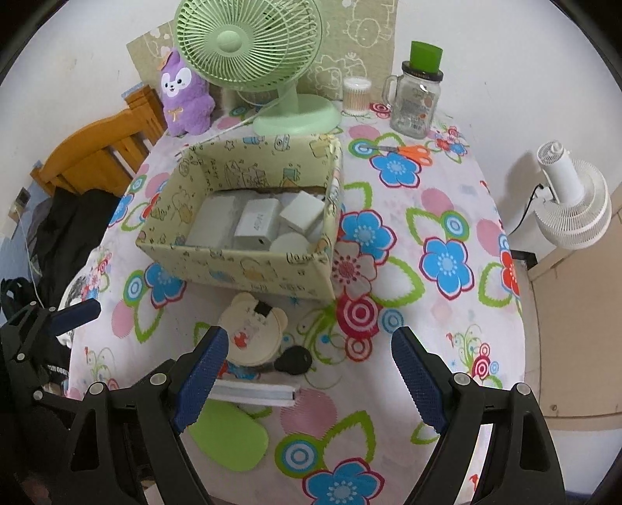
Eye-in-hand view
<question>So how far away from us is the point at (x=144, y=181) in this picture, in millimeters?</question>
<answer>From where the picture was taken, the point at (x=144, y=181) is about 386 mm away.</answer>
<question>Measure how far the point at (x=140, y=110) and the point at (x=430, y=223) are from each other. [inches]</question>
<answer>The estimated distance from the point at (x=430, y=223) to the point at (x=140, y=110) is 26.9 in.</answer>
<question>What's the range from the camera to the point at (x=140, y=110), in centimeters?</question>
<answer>The point at (x=140, y=110) has a depth from the camera of 39.3 cm.</answer>
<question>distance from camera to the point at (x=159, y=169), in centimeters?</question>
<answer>The depth of the point at (x=159, y=169) is 39.4 cm.</answer>
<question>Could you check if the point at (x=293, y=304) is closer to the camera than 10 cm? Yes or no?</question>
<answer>no</answer>
